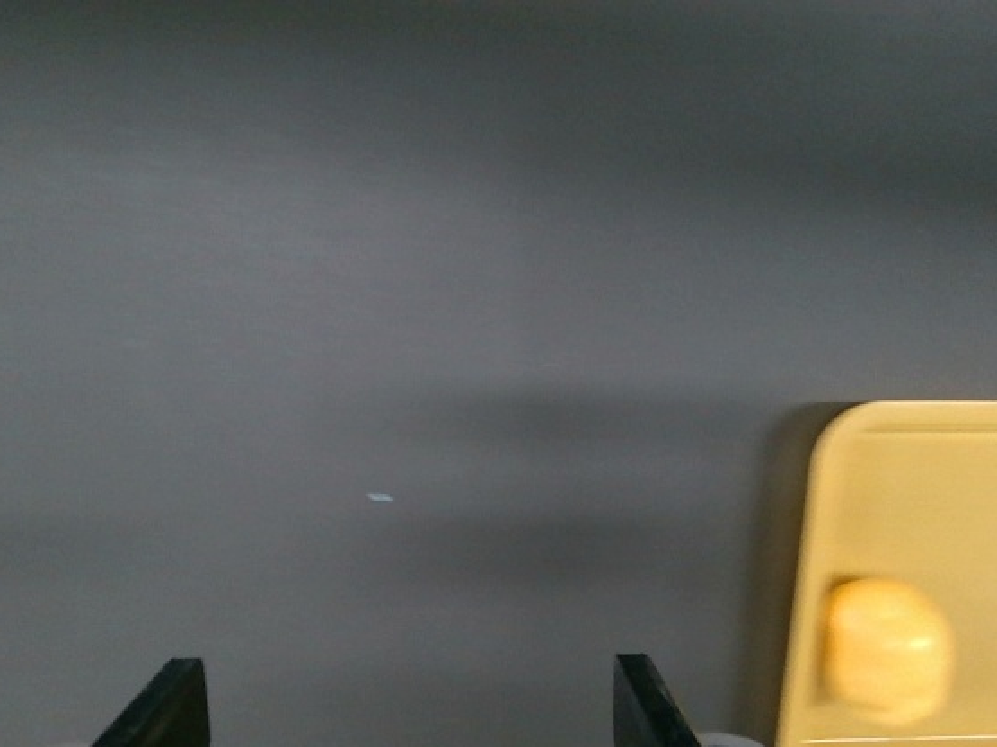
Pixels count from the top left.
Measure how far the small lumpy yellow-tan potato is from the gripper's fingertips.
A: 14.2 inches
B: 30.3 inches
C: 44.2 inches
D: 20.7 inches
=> A
